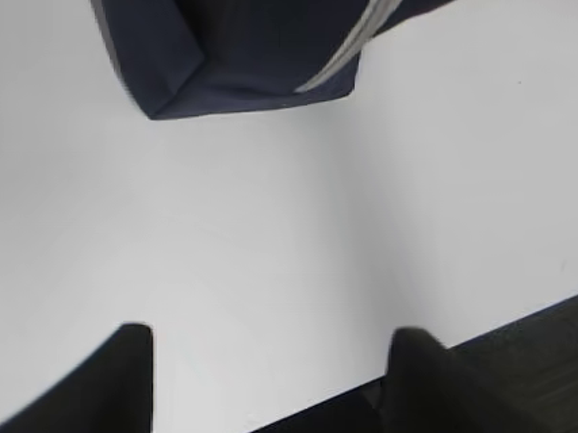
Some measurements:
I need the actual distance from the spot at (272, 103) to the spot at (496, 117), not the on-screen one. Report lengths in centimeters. 16.7
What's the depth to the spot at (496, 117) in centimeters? 46.8
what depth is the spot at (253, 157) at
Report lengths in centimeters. 41.7
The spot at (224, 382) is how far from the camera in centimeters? 40.3
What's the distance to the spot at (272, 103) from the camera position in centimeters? 39.9
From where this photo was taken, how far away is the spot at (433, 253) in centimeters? 44.7
